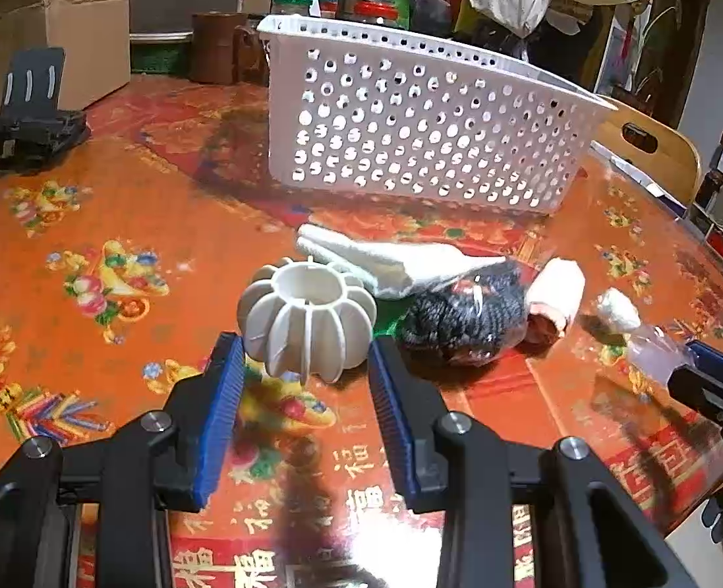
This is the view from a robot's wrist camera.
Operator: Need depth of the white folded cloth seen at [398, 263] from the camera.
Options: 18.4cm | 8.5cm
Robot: 18.4cm
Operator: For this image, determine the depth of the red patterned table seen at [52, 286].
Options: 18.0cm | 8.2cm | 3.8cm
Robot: 18.0cm
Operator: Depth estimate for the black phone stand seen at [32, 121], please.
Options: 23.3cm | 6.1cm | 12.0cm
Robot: 23.3cm
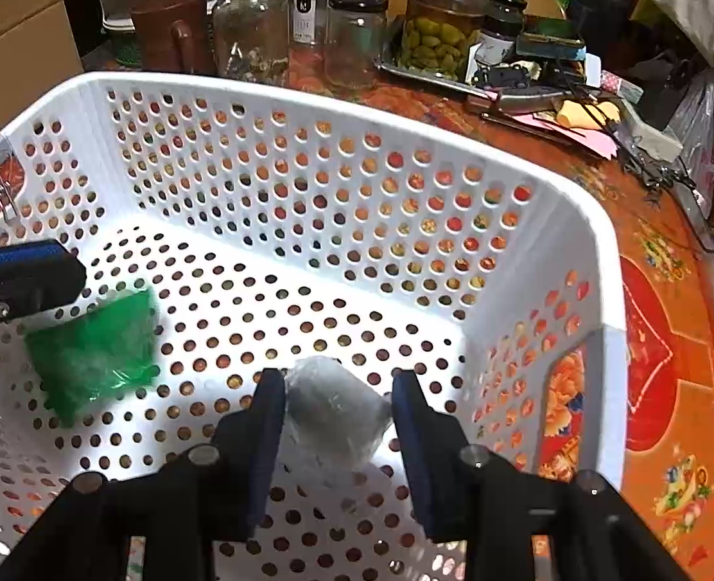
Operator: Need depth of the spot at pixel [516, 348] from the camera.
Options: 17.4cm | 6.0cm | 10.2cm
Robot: 17.4cm
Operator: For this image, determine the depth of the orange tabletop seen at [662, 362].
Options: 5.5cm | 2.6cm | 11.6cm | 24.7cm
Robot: 24.7cm
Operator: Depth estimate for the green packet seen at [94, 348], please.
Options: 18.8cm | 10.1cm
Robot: 18.8cm
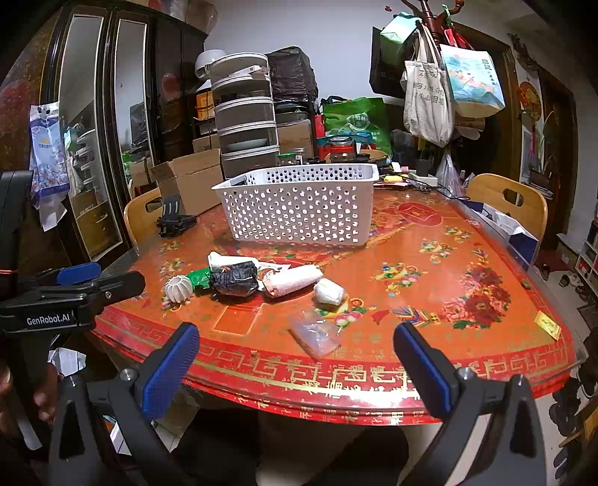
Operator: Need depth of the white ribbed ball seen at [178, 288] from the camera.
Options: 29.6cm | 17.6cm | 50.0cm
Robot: 29.6cm
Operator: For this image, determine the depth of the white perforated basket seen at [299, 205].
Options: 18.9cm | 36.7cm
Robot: 36.7cm
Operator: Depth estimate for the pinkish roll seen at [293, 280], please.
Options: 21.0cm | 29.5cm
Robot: 29.5cm
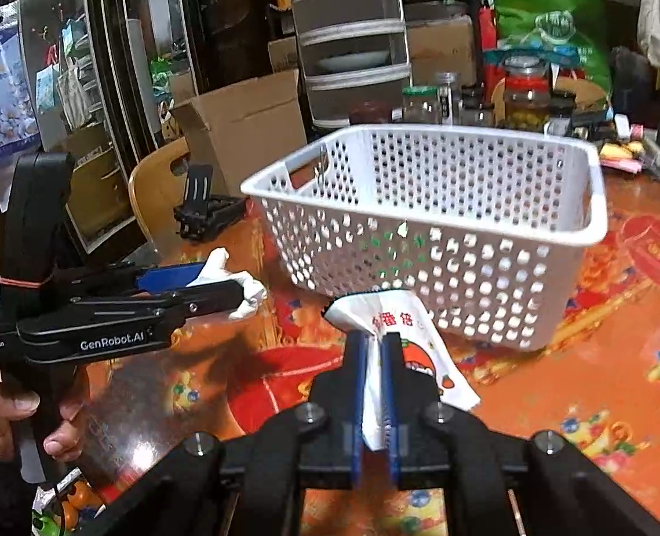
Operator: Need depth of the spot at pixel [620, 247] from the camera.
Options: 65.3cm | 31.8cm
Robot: 31.8cm
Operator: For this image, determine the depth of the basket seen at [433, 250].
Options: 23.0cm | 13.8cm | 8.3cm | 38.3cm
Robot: 23.0cm
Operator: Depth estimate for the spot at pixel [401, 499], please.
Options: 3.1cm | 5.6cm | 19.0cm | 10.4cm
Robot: 19.0cm
